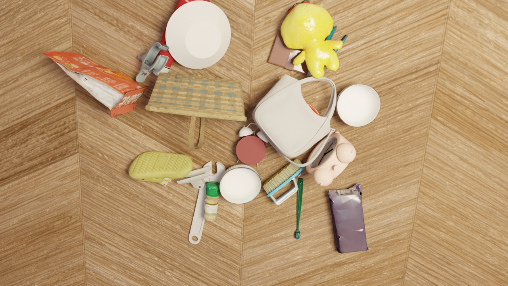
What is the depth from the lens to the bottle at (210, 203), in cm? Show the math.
Edges: (213, 181), (210, 221)
Physical span across the line of sight ≈ 11.4 cm
Apparent span = √((213 - 210)² + (221 - 181)²) = 40 px
Focal length ≈ 360 px
Depth = focal length × physical span / apparent span = 360 × 11.4 / 40 = 102.6 cm
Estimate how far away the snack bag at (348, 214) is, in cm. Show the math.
Edges: (344, 189), (351, 252)
Physical span across the line of sight ≈ 18.4 cm
Apparent span = √((351 - 344)² + (252 - 189)²) = 63 px
Depth = focal length × physical span / apparent span = 360 × 18.4 / 63 = 105.1 cm
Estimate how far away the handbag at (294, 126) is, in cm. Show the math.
Edges: (294, 78), (294, 164)
Physical span across the line of sight ≈ 22.5 cm
Apparent span = 164 - 78 = 86 px
Depth = focal length × physical span / apparent span = 360 × 22.5 / 86 = 94.2 cm
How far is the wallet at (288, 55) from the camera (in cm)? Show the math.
Edges: (268, 57), (308, 71)
Physical span across the line of sight ≈ 11.2 cm
Apparent span = √((308 - 268)² + (71 - 57)²) = 42 px
Depth = focal length × physical span / apparent span = 360 × 11.2 / 42 = 96.0 cm
